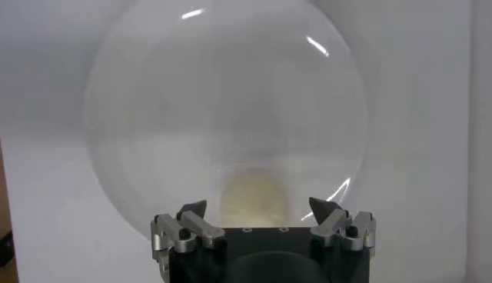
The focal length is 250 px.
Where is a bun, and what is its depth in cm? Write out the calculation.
Location: (254, 198)
Opposite edges: (221, 199), (287, 199)
Apparent size = 287 − 221 = 66 px
Actual size ≈ 8.3 cm
Distance = focal length × actual size / apparent size = 250 × 8.3 / 66 = 31.4 cm
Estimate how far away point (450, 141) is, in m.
0.359
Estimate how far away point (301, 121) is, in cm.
31.1
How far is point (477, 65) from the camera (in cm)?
35.4
